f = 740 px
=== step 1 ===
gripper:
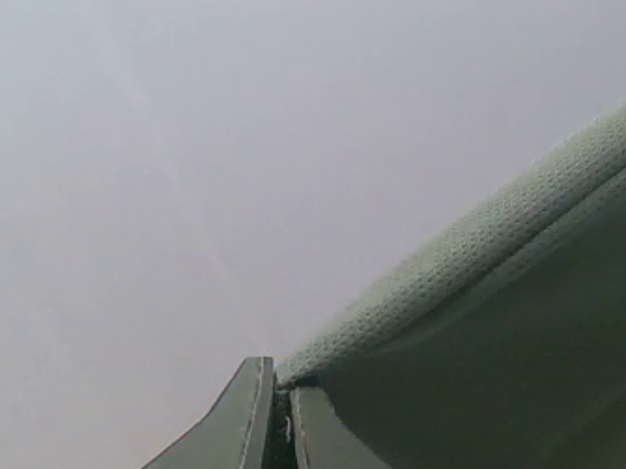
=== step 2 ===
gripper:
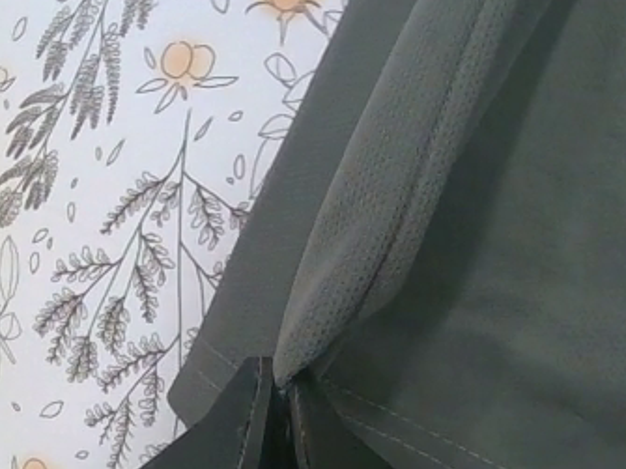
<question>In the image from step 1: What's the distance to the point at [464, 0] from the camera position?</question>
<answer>Its depth is about 762 mm.</answer>
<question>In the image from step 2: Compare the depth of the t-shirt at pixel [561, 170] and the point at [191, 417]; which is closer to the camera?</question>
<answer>Looks like the t-shirt at pixel [561, 170].</answer>
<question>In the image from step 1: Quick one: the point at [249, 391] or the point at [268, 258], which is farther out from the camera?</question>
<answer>That's the point at [268, 258].</answer>
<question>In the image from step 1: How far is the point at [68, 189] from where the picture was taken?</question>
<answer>The point at [68, 189] sits about 716 mm away.</answer>
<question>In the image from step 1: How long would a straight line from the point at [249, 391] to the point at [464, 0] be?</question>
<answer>About 712 mm, straight-line.</answer>
